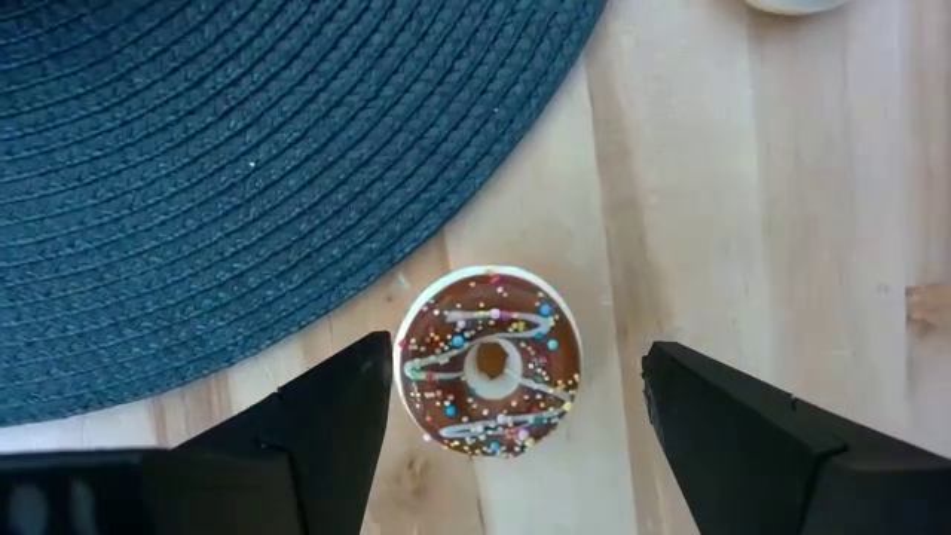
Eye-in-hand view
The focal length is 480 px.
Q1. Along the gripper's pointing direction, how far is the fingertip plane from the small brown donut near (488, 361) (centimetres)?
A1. 1.0 cm.

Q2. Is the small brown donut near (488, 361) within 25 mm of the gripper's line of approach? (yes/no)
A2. Yes.

